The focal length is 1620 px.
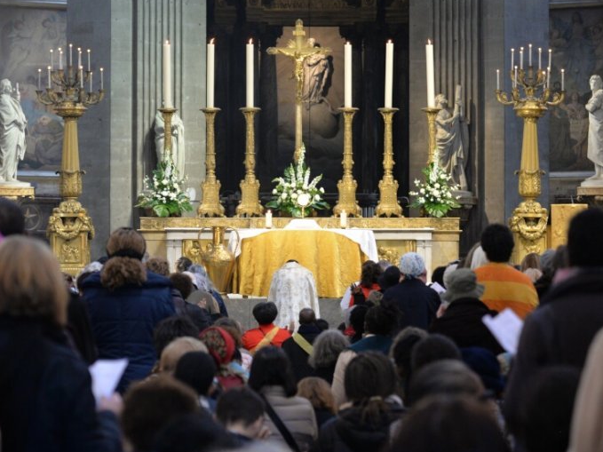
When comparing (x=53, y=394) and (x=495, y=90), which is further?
(x=495, y=90)

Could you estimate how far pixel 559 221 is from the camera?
19.8 m

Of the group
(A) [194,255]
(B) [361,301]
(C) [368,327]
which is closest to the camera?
(C) [368,327]

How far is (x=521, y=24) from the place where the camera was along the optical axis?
26.4m

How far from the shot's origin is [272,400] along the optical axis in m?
7.07

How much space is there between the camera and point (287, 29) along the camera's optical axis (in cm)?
3103

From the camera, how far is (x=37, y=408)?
4581 mm

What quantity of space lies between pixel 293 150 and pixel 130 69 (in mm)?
6079

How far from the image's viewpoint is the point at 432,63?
72.5 feet

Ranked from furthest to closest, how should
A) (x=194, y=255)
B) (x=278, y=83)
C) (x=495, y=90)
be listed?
(x=278, y=83) > (x=495, y=90) > (x=194, y=255)

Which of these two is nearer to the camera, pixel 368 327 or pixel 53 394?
pixel 53 394

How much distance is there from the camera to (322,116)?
102ft

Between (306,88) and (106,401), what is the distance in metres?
26.0

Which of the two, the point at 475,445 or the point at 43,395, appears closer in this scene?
the point at 475,445

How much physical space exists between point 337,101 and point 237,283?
11.4 metres

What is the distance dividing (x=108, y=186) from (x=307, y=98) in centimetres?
647

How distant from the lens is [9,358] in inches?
182

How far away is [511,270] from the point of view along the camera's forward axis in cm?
850

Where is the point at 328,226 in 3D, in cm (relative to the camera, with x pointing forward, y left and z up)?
(2132, -35, -1)

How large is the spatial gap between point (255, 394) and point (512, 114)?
20.5 metres

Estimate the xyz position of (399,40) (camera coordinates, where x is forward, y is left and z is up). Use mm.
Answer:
(30793, -1854, 3523)

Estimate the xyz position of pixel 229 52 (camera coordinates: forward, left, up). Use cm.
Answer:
(3073, 136, 328)

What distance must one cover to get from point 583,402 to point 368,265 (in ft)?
31.3
